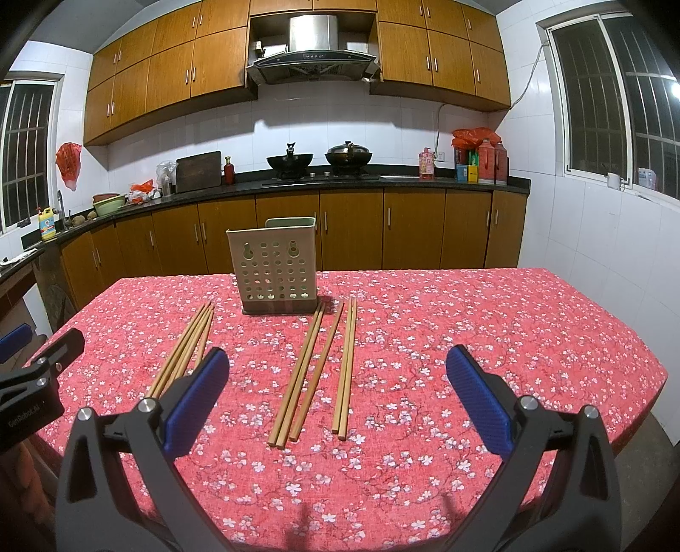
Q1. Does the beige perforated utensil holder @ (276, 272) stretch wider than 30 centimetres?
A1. no

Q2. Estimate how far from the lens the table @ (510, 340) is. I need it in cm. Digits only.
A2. 31.8

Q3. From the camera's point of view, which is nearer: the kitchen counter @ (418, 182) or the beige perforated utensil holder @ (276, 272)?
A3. beige perforated utensil holder

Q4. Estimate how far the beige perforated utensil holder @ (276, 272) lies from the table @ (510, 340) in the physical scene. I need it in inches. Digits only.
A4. 14.5

